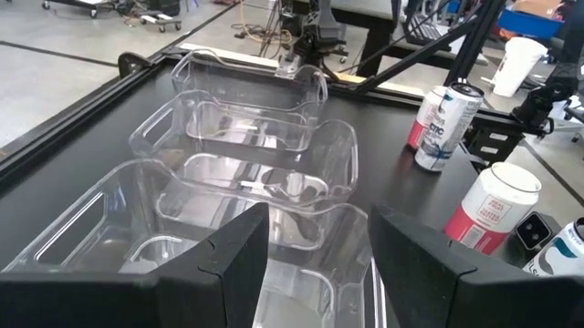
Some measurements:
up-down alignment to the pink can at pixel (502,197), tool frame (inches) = down: 4
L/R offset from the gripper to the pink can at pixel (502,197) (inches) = right: 9
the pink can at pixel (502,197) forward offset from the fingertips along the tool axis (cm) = 21
